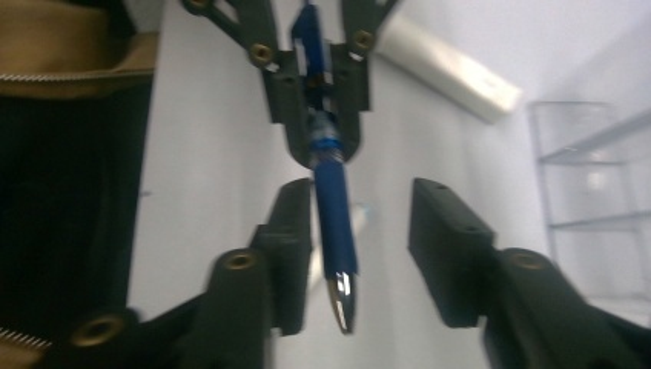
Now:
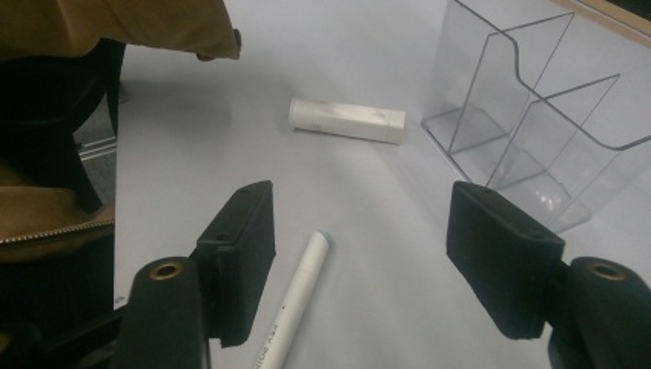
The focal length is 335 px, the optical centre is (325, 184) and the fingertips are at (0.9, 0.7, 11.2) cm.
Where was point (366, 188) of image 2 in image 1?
[430, 165]
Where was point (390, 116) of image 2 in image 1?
[502, 90]
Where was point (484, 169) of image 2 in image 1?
[569, 198]
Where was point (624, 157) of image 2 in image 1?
out of view
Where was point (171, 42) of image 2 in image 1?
out of view
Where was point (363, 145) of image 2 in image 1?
[447, 108]
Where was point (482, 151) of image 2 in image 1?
[579, 172]
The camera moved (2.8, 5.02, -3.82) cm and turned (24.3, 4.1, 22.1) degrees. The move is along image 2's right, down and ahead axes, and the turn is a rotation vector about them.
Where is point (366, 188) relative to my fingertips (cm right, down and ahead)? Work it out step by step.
Same point in image 1: (430, 165)
Lens distortion: small
Corrected for the turn = (430, 165) rotated by (-24.3, -4.1, -22.1) degrees = (421, 272)
Disparity in y = 272 - 188 = 84 px
Pixels from centre = 272 - 184 = 88 px
Depth = (focal length · move down - pixels from centre · move ahead) / disparity = (335 · 5.02 - 88 · (-3.82)) / 84 = (1681.7 - (-336.16)) / 84 = 2017.86 / 84 = 24.0 cm
Right of the camera = (x - centre x) · depth / focal length = (366 - 325) · 24.0 / 335 = 2.9 cm
Down from the camera = (y - centre y) · depth / focal length = (188 - 184) · 24.0 / 335 = 0.3 cm
Offset = (right, down, depth) - fingertips = (2.9, 0.3, 24.0) - (0.9, 0.7, 11.2) = (2.0, -0.4, 12.8) cm
Is that point where the fingertips would close? no
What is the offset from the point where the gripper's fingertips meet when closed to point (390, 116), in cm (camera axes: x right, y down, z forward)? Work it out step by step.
Same point in image 1: (502, 90)
Lens distortion: small
Corrected for the turn = (502, 90) rotated by (-24.3, -4.1, -22.1) degrees = (445, 182)
Disparity in y = 182 - 116 = 66 px
Pixels from centre = 182 - 184 = -2 px
Depth = (focal length · move down - pixels from centre · move ahead) / disparity = (335 · 5.02 - (-2) · (-3.82)) / 66 = (1681.7 - 7.64) / 66 = 1674.06 / 66 = 25.4 cm
Right of the camera = (x - centre x) · depth / focal length = (390 - 325) · 25.4 / 335 = 4.9 cm
Down from the camera = (y - centre y) · depth / focal length = (116 - 184) · 25.4 / 335 = -5.2 cm
Offset = (right, down, depth) - fingertips = (4.9, -5.2, 25.4) - (0.9, 0.7, 11.2) = (4.0, -5.9, 14.2) cm
Is that point where the fingertips would close? no
